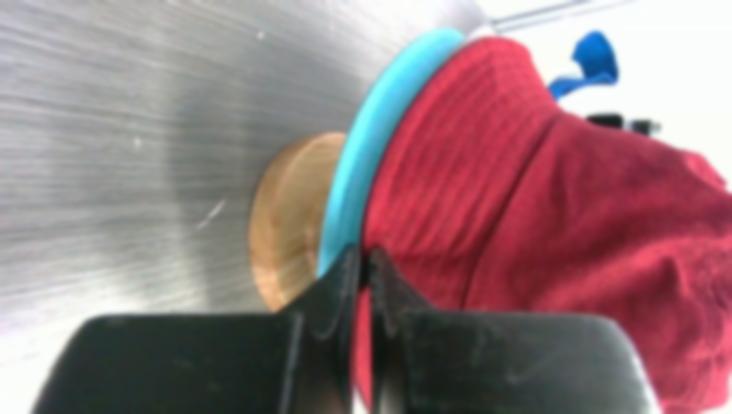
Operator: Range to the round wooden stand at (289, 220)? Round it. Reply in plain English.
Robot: Approximately 25 centimeters.
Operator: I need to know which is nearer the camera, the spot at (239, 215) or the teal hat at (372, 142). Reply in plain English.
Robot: The teal hat at (372, 142) is in front.
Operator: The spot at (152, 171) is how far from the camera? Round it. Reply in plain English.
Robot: I'd say 19 centimeters.
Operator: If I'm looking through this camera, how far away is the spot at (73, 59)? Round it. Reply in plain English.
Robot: Roughly 16 centimeters from the viewpoint.
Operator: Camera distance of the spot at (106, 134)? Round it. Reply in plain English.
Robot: It's roughly 17 centimeters from the lens.
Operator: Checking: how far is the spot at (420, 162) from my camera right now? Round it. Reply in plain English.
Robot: Close to 15 centimeters.
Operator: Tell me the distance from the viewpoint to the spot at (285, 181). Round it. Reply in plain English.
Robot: Its depth is about 24 centimeters.
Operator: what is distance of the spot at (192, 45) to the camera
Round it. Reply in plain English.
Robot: I'd estimate 21 centimeters.
